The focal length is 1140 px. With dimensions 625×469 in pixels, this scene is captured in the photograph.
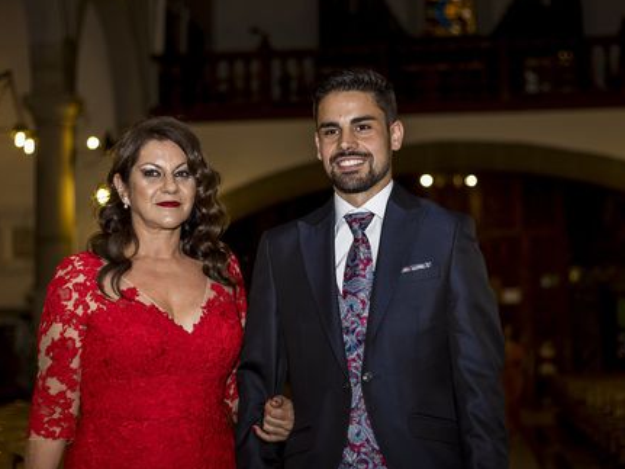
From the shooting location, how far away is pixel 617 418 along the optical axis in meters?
9.30

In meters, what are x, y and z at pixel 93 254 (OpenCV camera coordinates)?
(-0.56, 0.05, 2.96)

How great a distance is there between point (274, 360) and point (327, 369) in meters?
0.17

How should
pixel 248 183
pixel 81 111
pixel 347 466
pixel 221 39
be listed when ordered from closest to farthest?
pixel 347 466 → pixel 81 111 → pixel 248 183 → pixel 221 39

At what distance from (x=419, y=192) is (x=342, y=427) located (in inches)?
637

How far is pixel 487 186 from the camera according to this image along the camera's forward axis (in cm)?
1870

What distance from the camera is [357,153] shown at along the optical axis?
105 inches

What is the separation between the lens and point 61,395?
9.17 ft

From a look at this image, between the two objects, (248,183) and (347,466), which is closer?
(347,466)

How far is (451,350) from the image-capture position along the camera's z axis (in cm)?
260

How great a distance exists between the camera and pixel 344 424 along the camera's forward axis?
8.49 ft

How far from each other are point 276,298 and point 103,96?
1237 centimetres

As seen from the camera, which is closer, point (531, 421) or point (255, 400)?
point (255, 400)

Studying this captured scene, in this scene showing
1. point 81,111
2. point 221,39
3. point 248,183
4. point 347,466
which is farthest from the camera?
point 221,39

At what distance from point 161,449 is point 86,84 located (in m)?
12.5

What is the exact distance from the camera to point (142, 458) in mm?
2824

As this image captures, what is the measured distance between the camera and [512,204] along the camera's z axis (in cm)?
1867

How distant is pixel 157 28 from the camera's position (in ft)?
48.7

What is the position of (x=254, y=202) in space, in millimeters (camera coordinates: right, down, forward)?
(-745, -411, 14684)

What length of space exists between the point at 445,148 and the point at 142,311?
11968mm

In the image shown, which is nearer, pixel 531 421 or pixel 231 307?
pixel 231 307

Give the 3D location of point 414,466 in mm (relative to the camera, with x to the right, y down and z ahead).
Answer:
(227, 518, 2549)

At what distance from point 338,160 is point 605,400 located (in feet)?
26.1
